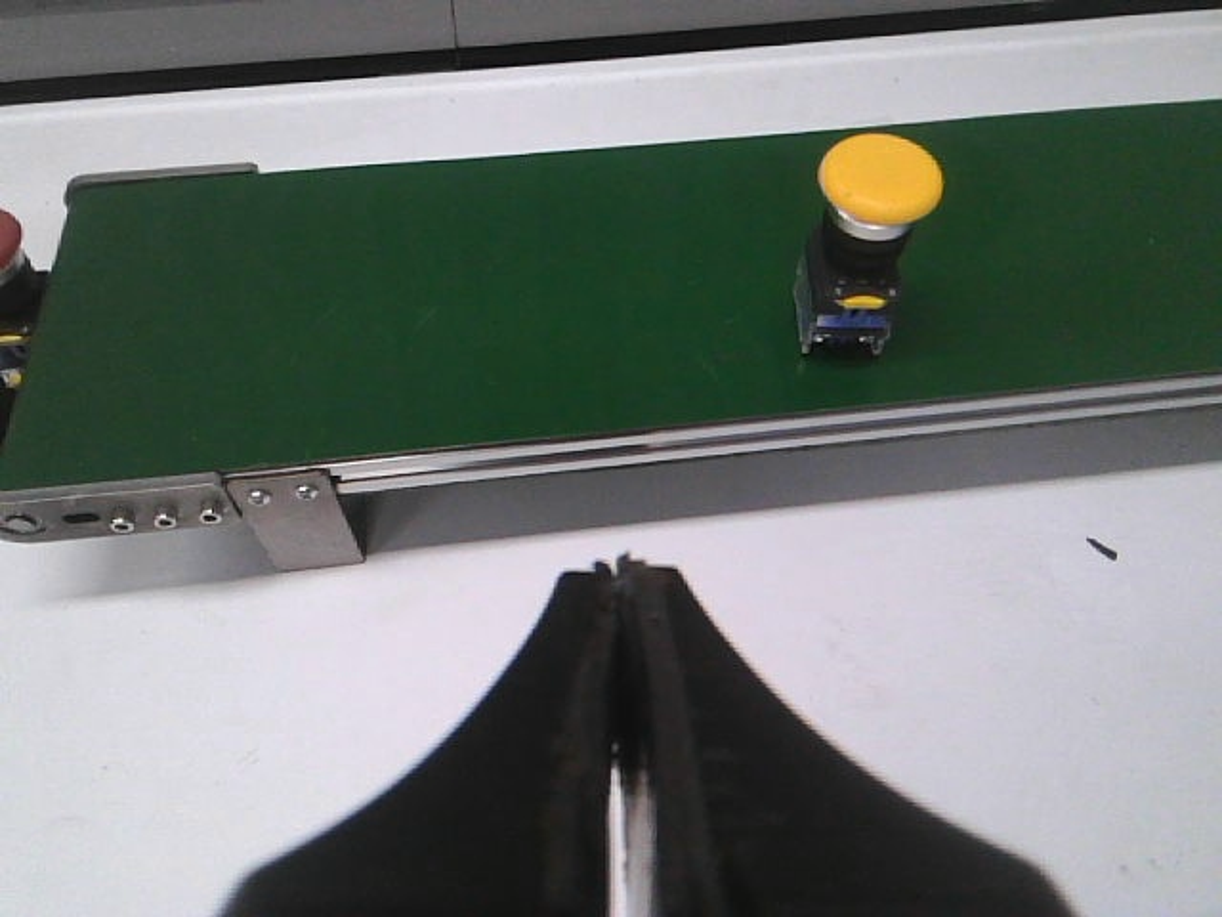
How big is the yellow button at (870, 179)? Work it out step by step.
True span ~ 3.9 cm
Opposite edges: (820, 179), (942, 179)
Span in pixels = 942 - 820 = 122 px
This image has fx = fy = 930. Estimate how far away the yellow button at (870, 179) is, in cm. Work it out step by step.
Depth = focal length * true span / span in pixels = 930 * 3.9 / 122 = 29.7 cm
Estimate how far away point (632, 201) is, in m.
0.393
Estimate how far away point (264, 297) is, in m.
0.360
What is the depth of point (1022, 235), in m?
0.384
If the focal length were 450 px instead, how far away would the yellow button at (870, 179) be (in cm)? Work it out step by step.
Depth = focal length * true span / span in pixels = 450 * 3.9 / 122 = 14.4 cm
